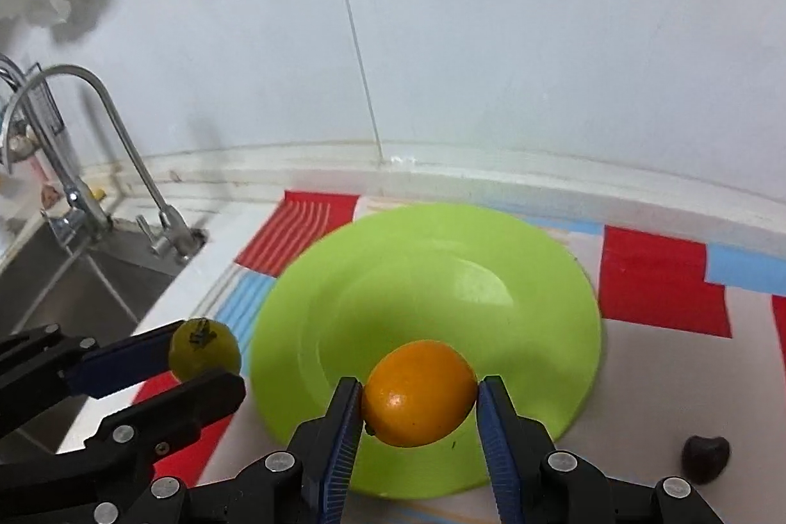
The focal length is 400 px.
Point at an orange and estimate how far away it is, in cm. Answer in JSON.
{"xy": [419, 393], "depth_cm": 10.7}
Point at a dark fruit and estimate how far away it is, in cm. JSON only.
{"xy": [704, 457], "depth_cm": 14.7}
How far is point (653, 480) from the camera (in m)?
0.164
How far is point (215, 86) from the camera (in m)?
0.327
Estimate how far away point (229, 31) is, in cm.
27.4
